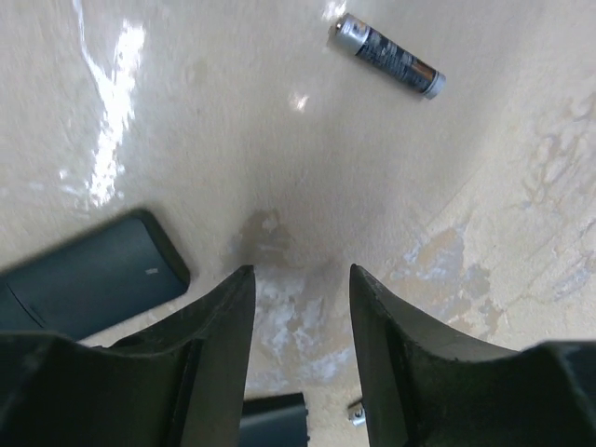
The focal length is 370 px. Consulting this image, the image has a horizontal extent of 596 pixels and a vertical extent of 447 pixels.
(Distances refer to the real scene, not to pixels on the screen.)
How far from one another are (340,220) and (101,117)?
0.316ft

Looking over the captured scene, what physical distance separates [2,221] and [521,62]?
0.671 feet

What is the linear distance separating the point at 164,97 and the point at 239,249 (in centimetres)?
6.4

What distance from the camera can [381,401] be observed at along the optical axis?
0.085 m

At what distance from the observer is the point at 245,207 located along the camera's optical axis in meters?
0.146

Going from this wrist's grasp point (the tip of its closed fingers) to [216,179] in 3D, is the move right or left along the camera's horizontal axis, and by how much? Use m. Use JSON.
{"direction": "left", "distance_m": 0.032}

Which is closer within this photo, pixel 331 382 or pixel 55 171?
pixel 55 171

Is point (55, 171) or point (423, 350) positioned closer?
point (423, 350)

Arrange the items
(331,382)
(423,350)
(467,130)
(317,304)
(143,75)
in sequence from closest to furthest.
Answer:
(423,350), (143,75), (467,130), (317,304), (331,382)

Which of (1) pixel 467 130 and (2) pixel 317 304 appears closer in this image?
(1) pixel 467 130

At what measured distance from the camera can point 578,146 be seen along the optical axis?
0.514 ft

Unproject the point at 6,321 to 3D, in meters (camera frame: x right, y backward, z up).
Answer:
(-0.112, -0.135, -0.035)

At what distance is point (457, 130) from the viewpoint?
14.6cm

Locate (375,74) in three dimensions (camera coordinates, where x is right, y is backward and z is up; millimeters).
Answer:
(26, -133, 57)

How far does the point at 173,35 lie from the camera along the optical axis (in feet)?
0.392

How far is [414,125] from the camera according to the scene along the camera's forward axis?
14.3 cm

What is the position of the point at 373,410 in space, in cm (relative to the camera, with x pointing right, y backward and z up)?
(1.8, -9.4, -4.7)

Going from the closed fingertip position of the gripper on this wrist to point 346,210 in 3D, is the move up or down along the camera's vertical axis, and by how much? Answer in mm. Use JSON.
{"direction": "up", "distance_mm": 25}

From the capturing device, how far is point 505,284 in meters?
0.180

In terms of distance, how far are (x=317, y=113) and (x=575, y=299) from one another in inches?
6.68

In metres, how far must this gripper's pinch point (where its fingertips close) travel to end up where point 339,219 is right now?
0.027

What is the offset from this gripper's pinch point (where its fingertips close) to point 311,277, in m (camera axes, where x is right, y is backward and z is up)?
(0.004, -0.013, -0.003)

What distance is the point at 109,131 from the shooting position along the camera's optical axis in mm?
128

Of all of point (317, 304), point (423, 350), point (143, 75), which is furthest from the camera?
point (317, 304)

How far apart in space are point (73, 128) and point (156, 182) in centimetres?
3.2

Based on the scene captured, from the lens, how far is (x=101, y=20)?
11.5 centimetres

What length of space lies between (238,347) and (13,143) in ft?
0.344
